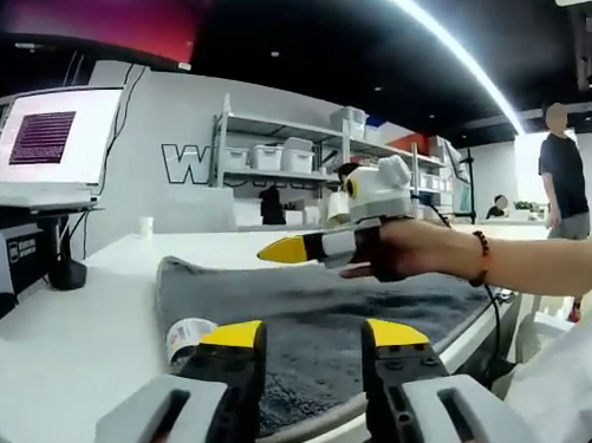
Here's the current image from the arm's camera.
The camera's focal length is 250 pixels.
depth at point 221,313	0.24m
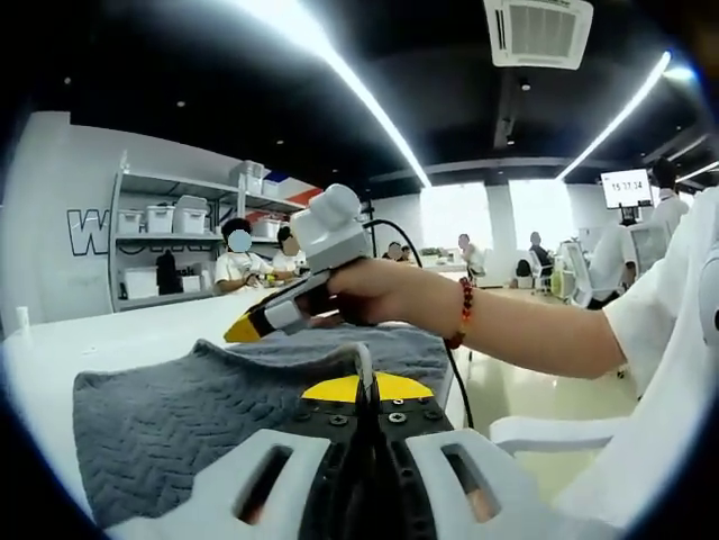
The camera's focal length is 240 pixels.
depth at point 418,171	4.23m
